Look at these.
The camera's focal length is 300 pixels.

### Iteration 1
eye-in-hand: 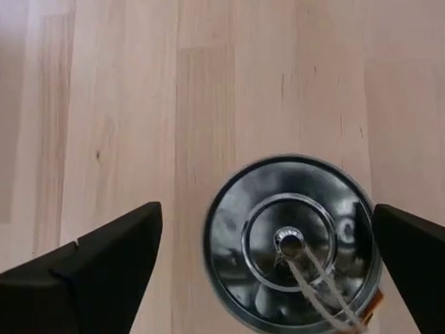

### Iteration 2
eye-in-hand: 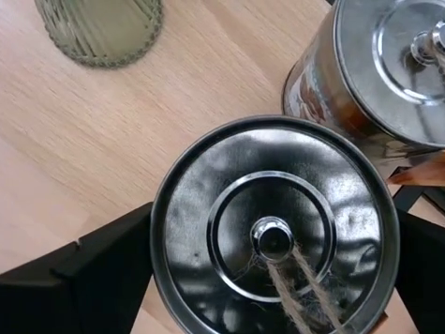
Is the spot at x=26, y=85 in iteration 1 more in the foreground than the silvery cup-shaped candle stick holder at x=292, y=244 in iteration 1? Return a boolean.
False
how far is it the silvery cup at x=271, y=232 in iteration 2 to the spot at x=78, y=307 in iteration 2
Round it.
Approximately 5 centimetres.
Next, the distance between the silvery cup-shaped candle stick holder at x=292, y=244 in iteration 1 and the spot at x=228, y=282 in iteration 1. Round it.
Approximately 3 centimetres.
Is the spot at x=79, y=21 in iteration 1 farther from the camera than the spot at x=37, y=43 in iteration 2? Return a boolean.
True
